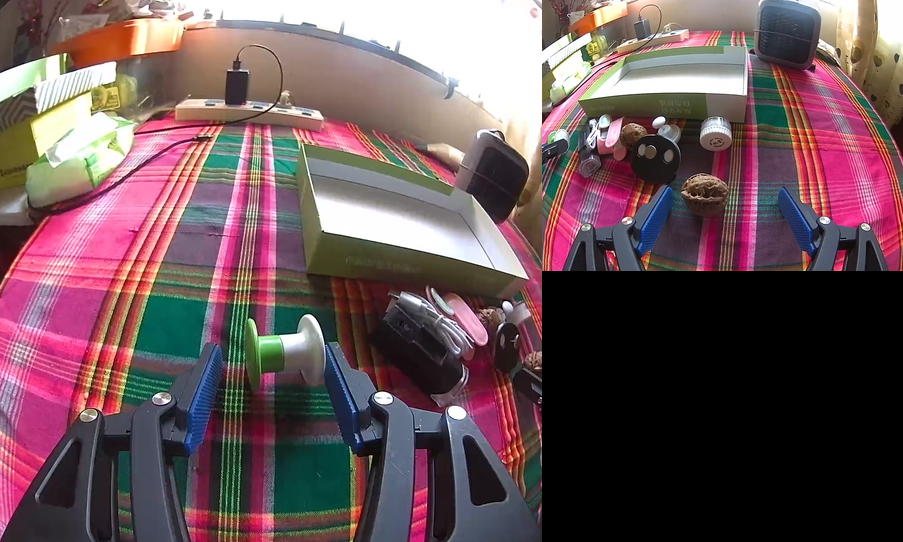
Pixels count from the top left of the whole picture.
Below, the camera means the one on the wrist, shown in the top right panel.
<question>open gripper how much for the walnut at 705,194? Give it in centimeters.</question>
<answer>roughly 3.2 cm</answer>
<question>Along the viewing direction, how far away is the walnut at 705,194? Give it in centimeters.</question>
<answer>roughly 9.6 cm</answer>
